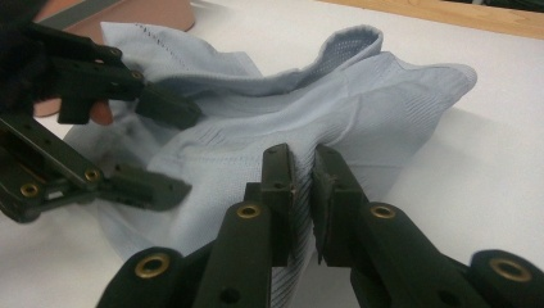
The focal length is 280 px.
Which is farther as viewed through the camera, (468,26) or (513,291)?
(468,26)

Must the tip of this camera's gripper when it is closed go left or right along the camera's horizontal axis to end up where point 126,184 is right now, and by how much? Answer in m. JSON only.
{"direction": "left", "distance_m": 0.079}

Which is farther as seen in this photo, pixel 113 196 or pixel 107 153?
pixel 107 153

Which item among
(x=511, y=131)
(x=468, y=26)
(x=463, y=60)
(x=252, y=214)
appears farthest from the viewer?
(x=468, y=26)

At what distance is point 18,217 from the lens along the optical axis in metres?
0.126

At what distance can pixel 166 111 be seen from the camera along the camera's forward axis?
19.6 cm

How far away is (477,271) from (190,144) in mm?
170

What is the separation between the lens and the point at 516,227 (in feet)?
0.562

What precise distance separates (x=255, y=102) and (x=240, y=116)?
0.019 meters

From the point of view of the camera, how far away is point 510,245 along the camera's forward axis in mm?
166

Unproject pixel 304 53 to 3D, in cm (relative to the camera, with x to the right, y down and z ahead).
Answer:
(3.9, -11.7, 32.0)

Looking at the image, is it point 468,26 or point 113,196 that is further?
point 468,26

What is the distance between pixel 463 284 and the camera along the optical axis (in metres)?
0.048

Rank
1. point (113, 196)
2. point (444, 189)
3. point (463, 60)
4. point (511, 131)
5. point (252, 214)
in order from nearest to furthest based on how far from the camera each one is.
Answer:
1. point (252, 214)
2. point (113, 196)
3. point (444, 189)
4. point (511, 131)
5. point (463, 60)

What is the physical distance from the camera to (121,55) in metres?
0.194

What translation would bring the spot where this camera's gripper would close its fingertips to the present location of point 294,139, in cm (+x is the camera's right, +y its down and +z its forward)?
(0.1, -1.5, 0.8)

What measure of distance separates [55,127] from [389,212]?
0.356 m

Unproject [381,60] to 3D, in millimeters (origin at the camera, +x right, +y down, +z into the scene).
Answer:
(75, -64, 188)

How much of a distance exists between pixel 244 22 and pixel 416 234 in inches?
15.42

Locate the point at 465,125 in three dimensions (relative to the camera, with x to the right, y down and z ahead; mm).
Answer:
(158, -24, 224)

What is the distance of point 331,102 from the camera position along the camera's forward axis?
0.616 ft

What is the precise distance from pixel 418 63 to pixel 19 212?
327 mm

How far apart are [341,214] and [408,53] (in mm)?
280

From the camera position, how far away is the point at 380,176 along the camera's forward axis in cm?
17.4

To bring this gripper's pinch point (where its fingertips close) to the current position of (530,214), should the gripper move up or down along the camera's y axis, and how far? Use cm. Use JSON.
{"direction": "down", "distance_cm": 3.0}

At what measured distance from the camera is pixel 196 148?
187 mm

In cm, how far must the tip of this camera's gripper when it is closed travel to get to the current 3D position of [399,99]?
8.4
